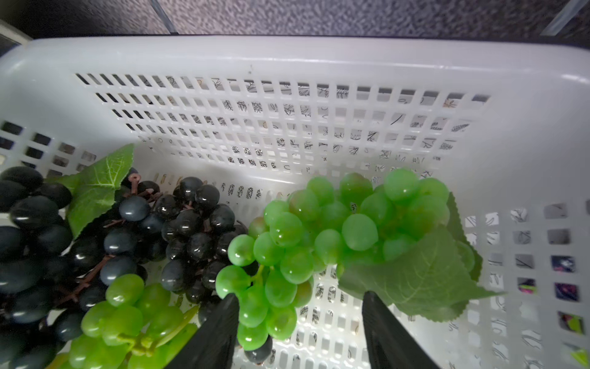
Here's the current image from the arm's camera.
* **wrist-cam fingertip alignment to the white perforated plastic basket near 250,113:** 0.032 m left, 0.067 m up.
* **jaw tips to the white perforated plastic basket near 250,113 forward along the gripper's axis:** 0.081 m.
